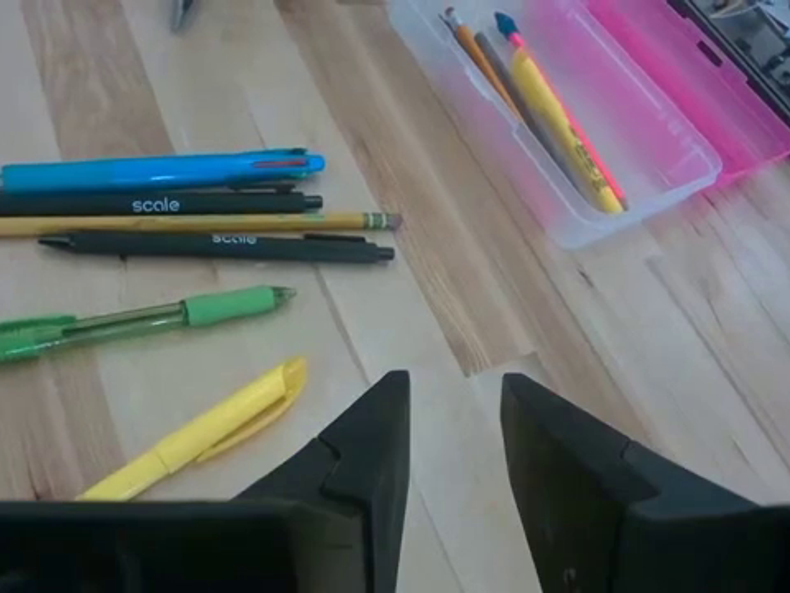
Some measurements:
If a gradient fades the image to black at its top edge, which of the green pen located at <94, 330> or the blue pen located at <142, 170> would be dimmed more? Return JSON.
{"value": "the blue pen"}
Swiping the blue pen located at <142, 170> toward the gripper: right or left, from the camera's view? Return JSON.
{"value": "right"}
